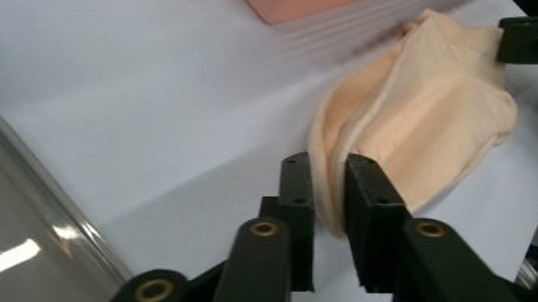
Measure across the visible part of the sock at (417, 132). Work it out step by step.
True span: about 7.6 cm
Opposite edges: (362, 66), (458, 182)
Apparent span = sqrt((458 - 362)^2 + (182 - 66)^2) = 151 px
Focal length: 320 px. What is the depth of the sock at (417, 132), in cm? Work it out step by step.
Distance from the camera = focal length * true span / apparent span = 320 * 7.6 / 151 = 16.1 cm
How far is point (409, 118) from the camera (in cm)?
16.4
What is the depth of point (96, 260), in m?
0.086
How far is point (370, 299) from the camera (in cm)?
11.9
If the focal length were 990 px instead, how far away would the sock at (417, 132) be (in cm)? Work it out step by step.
Distance from the camera = focal length * true span / apparent span = 990 * 7.6 / 151 = 49.8 cm
